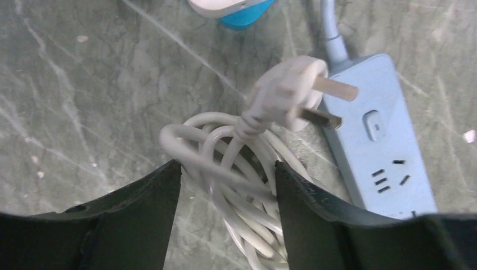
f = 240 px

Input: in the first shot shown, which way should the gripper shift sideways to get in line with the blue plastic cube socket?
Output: right
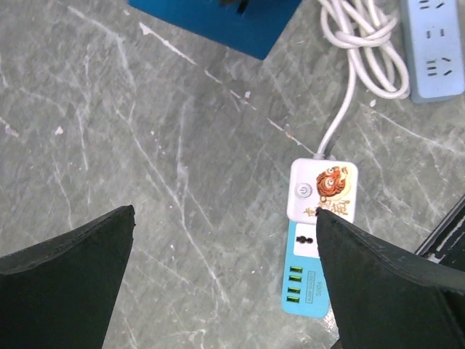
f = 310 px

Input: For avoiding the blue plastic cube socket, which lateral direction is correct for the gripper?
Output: left
